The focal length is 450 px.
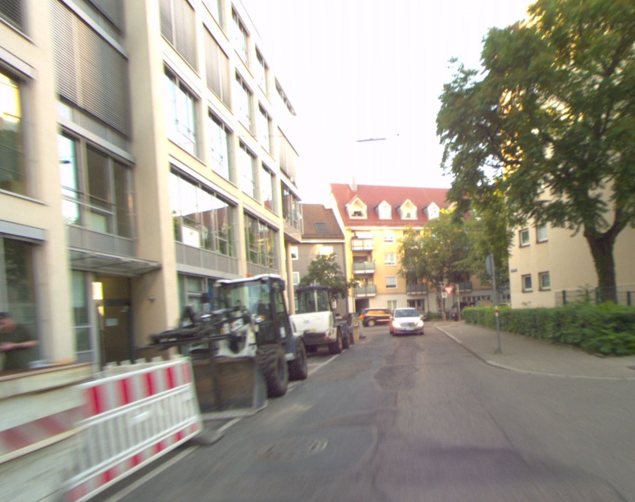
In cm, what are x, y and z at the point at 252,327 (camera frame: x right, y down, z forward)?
(-117, 151, 907)

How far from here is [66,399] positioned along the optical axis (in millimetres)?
3346

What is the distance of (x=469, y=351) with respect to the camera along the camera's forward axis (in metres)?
14.3

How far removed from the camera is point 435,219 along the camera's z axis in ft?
160

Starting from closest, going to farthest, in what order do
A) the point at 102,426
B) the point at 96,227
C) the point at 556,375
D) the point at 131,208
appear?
the point at 102,426 → the point at 556,375 → the point at 96,227 → the point at 131,208

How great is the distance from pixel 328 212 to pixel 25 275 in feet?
166

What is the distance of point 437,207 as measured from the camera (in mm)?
58461

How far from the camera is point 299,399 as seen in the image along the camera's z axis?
28.3 ft

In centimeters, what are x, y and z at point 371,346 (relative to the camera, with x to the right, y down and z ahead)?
(252, 425, 1959)

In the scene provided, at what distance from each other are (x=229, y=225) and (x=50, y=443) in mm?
18275

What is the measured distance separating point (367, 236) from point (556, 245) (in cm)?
3236

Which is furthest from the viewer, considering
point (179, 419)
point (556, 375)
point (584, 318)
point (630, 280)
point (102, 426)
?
point (630, 280)

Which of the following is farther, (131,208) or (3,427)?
(131,208)

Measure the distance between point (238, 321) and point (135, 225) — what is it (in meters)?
7.22

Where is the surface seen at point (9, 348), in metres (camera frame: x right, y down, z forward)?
(-4.65, 1.59, 7.90)

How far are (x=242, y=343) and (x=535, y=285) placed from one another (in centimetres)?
2074

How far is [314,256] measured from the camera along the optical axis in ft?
176

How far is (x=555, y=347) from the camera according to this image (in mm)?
12501

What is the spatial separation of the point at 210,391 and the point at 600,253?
48.3ft

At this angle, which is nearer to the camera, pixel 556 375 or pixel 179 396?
pixel 179 396

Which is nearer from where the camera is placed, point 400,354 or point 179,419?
point 179,419

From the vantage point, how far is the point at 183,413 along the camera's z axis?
555cm

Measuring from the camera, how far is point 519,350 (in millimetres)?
12970
